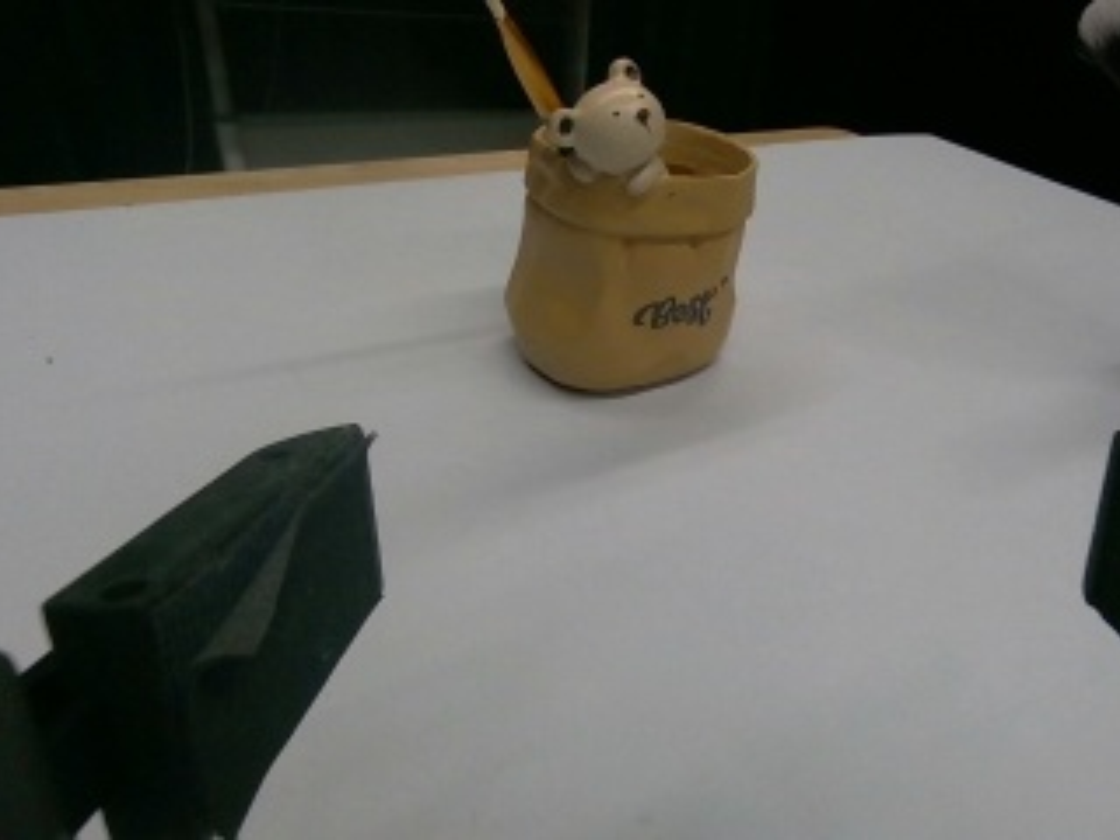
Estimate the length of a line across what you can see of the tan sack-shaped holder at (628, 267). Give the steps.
Actual size ≈ 7.3 cm
Opposite edges: (520, 240), (731, 273)
Apparent size = √((731 − 520)² + (273 − 240)²) = 214 px
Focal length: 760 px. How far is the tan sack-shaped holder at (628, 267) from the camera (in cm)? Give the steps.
Depth = focal length × actual size / apparent size = 760 × 7.3 / 214 = 25.9 cm
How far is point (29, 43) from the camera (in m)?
1.269
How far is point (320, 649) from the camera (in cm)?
7.6
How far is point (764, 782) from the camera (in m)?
0.157
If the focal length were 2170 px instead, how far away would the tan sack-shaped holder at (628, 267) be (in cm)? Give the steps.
Depth = focal length × actual size / apparent size = 2170 × 7.3 / 214 = 74.0 cm
